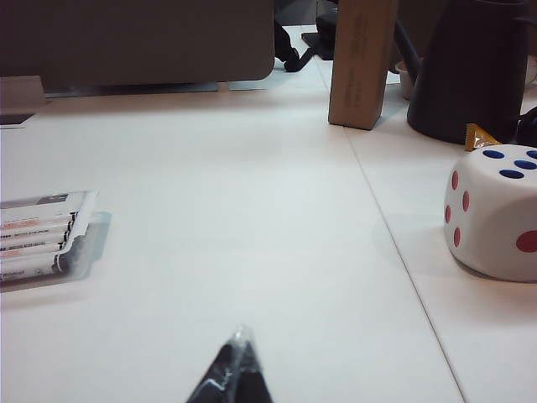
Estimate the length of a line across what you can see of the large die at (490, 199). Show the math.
True size ≈ 10.3 cm
Endpoints: (490, 146), (490, 275)
Apparent size = 275 - 146 = 129 px
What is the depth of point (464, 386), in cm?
23.0
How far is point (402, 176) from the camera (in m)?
0.44
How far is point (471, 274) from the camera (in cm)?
30.7
